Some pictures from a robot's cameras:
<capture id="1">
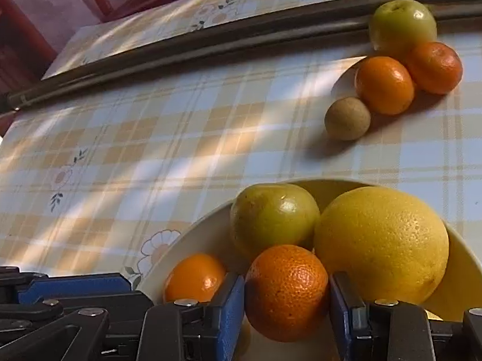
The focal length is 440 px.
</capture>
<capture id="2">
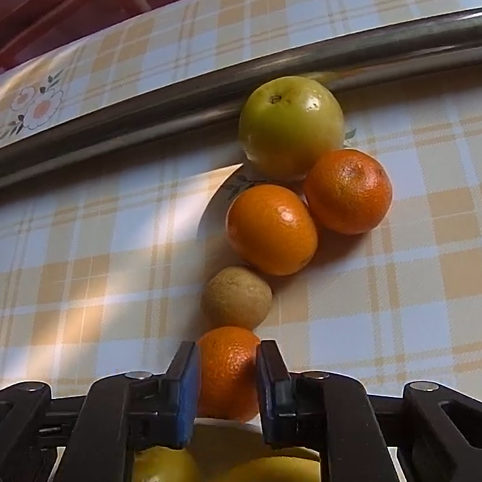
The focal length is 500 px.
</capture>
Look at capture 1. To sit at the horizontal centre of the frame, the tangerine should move left.
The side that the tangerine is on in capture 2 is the right.
